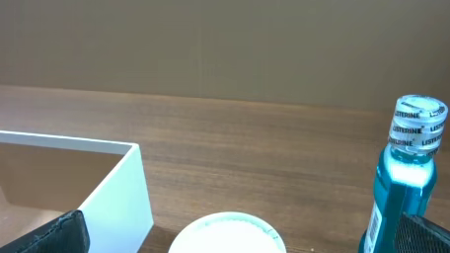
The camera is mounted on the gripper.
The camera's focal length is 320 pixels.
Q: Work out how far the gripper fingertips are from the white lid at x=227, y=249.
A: About 5.6 in.
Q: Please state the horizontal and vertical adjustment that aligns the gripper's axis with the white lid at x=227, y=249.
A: Left: 0.6 in, then down: 4.3 in.
